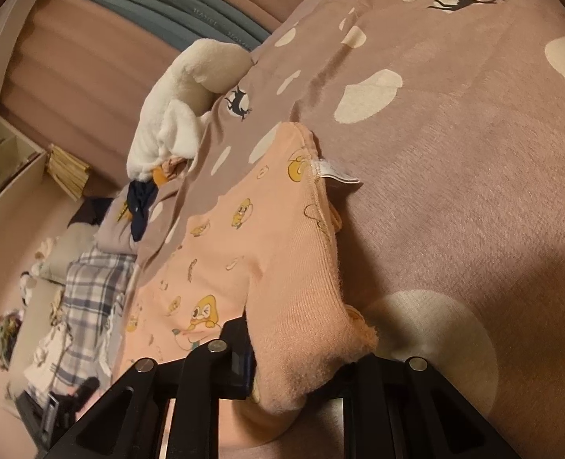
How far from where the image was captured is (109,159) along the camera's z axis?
126.0cm

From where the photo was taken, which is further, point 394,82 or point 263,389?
point 394,82

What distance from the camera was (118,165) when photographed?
1.30 meters

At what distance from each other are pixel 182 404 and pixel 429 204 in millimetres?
106

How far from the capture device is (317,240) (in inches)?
3.72

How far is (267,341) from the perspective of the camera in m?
0.08

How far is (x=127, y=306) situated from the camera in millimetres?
483

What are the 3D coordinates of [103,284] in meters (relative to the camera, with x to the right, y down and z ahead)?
(-0.638, 0.188, 0.677)

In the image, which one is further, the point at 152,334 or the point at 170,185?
the point at 170,185

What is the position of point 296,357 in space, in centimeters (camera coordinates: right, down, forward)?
(0.4, 3.9, 6.7)

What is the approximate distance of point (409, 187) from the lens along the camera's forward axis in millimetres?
92

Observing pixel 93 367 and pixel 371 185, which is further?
pixel 93 367

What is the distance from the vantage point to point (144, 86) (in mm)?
1037

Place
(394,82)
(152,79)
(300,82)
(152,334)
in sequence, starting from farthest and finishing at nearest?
(152,79), (300,82), (152,334), (394,82)

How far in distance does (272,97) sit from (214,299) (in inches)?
15.16

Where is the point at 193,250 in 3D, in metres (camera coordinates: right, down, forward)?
(-0.081, 0.019, 0.212)

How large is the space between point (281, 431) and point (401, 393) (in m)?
0.06

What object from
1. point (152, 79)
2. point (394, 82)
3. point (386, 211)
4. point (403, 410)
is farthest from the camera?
point (152, 79)

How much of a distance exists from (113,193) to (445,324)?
187.7 cm

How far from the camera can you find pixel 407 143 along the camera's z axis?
104 mm

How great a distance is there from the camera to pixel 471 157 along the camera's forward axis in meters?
0.07

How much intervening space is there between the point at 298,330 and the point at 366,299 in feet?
0.10

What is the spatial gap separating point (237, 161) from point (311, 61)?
0.22 m
